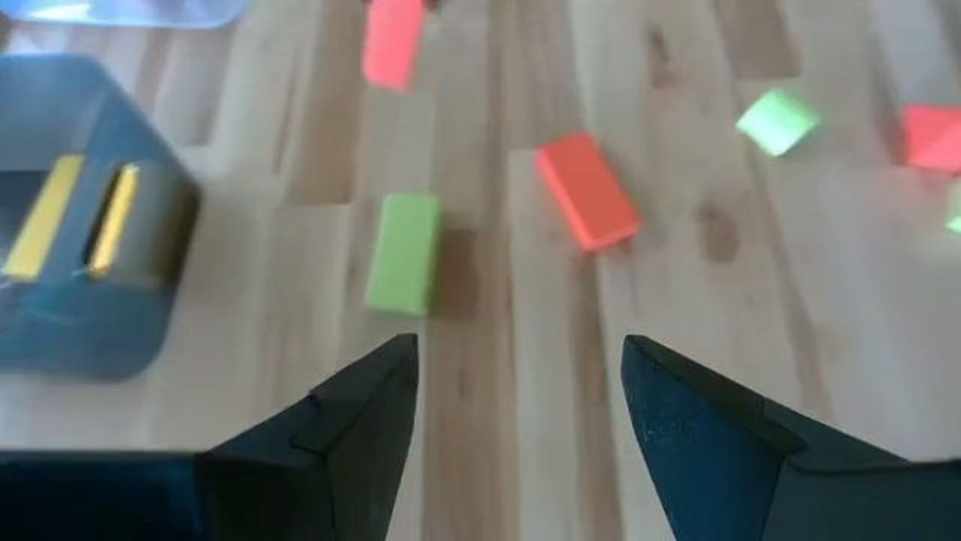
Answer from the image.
lateral correction for the red block at (933, 122)	220 mm right
the yellow block at (125, 190) lateral displacement	172 mm left
left or right the light green cube at (406, 253)	left
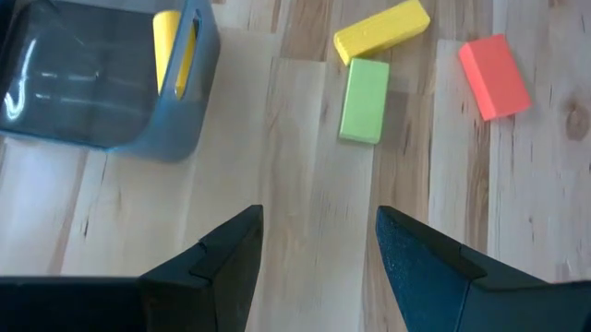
lateral correction for the red block at (491, 69)	134 mm right
the yellow bar at (399, 23) lateral displacement	67 mm right
left or right the green block at (364, 106)	right
